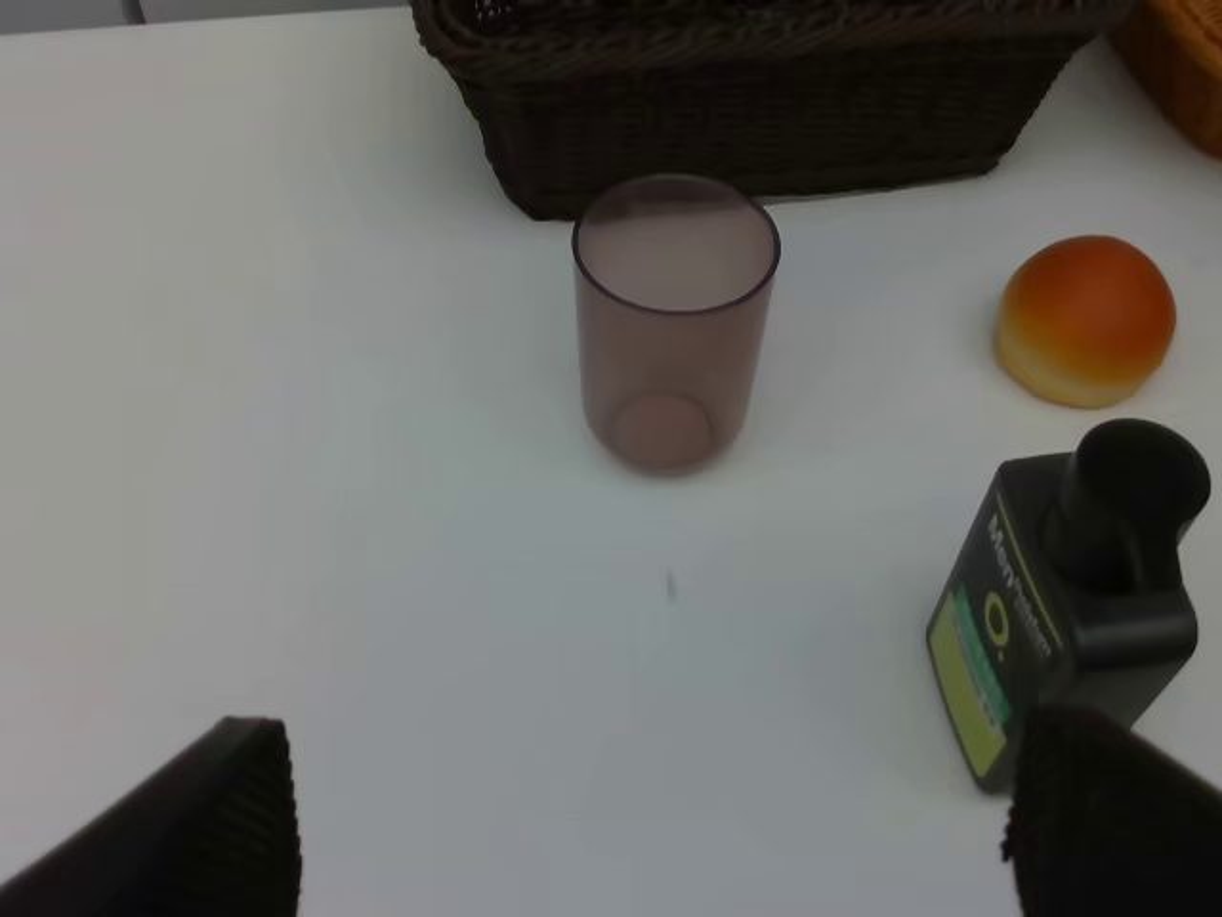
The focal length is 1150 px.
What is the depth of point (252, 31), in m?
0.607
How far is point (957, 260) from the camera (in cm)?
50.7
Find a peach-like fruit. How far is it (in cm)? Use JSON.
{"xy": [1087, 318], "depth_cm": 42.9}
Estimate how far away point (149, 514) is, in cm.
41.8
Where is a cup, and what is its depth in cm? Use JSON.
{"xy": [673, 318], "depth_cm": 35.3}
